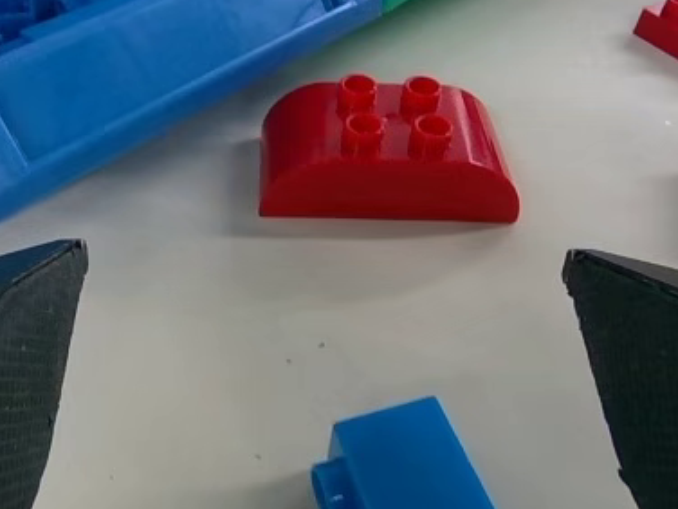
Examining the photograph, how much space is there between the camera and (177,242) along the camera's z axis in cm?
16.4

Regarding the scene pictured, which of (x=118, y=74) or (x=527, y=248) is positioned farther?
(x=527, y=248)

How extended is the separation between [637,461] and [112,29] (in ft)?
0.40

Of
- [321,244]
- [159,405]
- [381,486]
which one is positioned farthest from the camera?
[321,244]

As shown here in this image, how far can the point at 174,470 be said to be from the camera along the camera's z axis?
125mm

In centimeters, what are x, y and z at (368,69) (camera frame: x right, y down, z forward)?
(0.9, -5.9, 22.2)

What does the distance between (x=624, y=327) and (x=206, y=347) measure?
83mm

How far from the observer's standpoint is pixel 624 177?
0.19 m

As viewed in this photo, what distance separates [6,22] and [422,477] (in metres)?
0.17

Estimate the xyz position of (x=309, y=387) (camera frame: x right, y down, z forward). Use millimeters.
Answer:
(-6, 26, 141)

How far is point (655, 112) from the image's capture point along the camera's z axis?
21.7cm

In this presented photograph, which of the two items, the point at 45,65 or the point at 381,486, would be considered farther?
the point at 45,65

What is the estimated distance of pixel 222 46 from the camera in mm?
155

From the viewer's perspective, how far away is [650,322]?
8.6 cm

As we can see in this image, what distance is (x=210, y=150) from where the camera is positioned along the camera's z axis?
0.19 meters

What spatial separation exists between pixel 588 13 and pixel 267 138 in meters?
0.14

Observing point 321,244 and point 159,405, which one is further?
point 321,244

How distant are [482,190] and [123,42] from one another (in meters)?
0.09

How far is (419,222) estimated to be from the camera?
0.18 meters

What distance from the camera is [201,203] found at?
17.4 cm

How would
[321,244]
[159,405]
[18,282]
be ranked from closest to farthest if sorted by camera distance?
[18,282]
[159,405]
[321,244]

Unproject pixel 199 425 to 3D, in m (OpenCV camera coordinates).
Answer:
(-0.026, 0.032, 0.132)

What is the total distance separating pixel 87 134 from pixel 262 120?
70mm
